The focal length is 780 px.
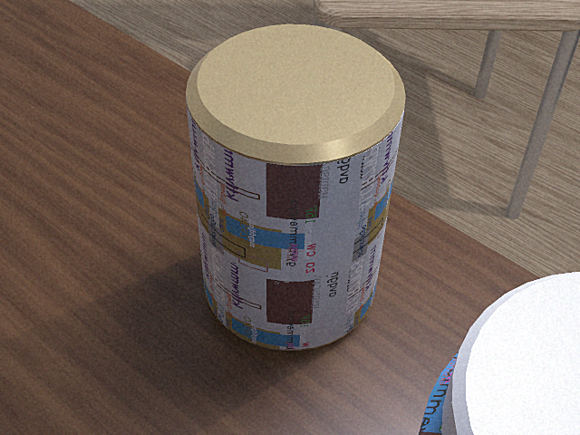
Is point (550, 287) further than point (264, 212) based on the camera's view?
No

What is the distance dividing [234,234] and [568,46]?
1115mm

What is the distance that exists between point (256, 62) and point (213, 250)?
0.233 feet

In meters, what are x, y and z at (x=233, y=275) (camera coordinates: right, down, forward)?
(-0.021, 0.022, 0.289)

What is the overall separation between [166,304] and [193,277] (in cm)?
1.8

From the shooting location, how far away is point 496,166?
1.643 meters

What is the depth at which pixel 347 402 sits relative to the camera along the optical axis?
302 mm

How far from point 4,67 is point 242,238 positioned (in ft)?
0.806

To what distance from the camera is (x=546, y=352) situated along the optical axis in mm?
138

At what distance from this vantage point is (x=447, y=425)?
0.449ft

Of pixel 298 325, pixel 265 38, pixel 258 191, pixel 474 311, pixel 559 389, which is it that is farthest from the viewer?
pixel 474 311

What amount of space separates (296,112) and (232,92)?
2.3 centimetres

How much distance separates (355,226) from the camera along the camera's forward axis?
26.9cm

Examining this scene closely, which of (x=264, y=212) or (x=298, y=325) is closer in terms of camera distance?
(x=264, y=212)

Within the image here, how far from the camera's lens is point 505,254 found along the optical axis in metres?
1.475

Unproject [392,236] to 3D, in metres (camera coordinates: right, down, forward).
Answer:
(0.048, 0.009, 0.362)

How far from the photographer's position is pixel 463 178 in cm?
161.4

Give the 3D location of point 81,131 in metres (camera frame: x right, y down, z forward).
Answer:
(-0.109, -0.045, 0.408)

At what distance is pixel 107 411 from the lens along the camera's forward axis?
0.297 m

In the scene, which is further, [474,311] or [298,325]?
[474,311]

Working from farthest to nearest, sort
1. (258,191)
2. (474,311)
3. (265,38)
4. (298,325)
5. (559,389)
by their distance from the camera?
1. (474,311)
2. (298,325)
3. (265,38)
4. (258,191)
5. (559,389)

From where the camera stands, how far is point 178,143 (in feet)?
1.323

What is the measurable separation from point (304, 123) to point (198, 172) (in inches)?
1.77
